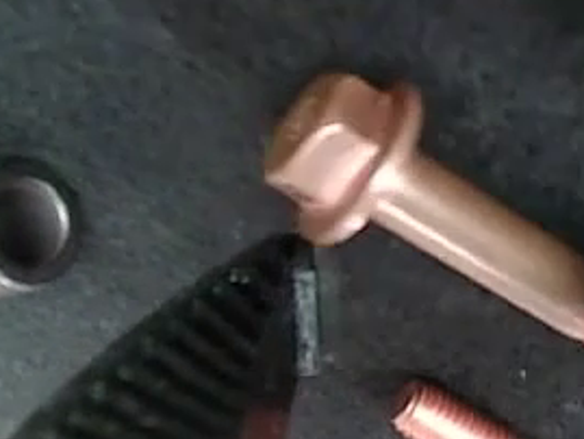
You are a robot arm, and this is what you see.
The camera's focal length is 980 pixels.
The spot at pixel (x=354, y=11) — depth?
11.9 centimetres.
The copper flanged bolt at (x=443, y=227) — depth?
12.6 centimetres.
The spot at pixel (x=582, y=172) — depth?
12.5 centimetres.
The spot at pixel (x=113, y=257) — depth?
16.6 centimetres.
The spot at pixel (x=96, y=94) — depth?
14.3 centimetres.
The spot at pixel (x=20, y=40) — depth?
14.1 centimetres.
